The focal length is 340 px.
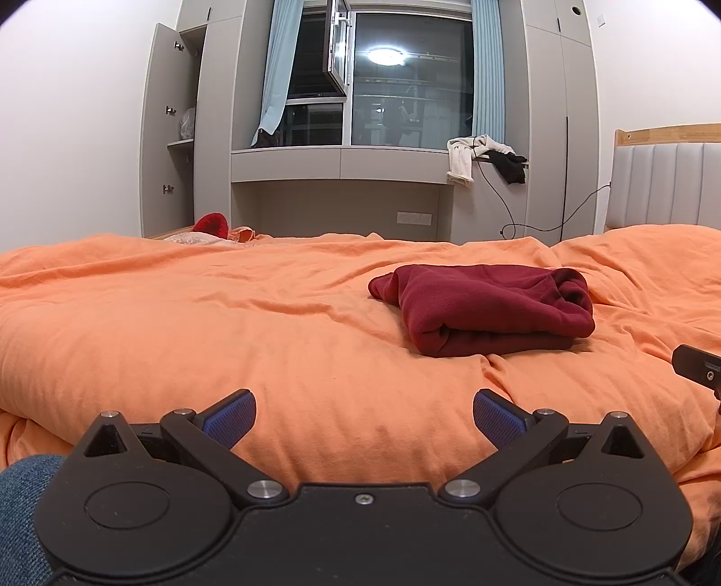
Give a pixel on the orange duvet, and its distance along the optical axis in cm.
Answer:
(225,325), 29.9 cm

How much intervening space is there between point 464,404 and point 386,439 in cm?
6.1

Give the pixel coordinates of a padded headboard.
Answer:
(667, 185)

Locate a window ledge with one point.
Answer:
[343,165]

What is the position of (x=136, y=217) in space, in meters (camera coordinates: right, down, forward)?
(-1.466, -0.597, 1.713)

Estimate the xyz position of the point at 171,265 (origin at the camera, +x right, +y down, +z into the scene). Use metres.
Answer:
(-0.389, -0.093, 0.584)

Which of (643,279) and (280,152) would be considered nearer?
(643,279)

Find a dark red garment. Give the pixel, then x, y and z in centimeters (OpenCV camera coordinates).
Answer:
(485,307), at (10.5, -0.4, 28.6)

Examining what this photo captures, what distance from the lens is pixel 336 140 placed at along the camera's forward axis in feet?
8.171

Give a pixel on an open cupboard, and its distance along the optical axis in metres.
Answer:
(176, 135), 1.902 metres

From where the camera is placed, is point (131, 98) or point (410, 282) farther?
point (131, 98)

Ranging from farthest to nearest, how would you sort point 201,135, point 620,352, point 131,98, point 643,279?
point 201,135
point 131,98
point 643,279
point 620,352

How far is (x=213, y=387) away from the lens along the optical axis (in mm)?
207

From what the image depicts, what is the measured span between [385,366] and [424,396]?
2.01 inches

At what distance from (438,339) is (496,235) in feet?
6.045

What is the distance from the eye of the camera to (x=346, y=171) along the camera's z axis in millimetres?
1869

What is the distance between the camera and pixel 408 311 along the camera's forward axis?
0.321m

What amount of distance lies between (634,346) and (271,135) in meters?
2.227

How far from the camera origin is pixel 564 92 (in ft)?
5.188

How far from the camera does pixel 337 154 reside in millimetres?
1835

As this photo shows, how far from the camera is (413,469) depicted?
184mm

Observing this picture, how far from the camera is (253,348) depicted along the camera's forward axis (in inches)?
10.62
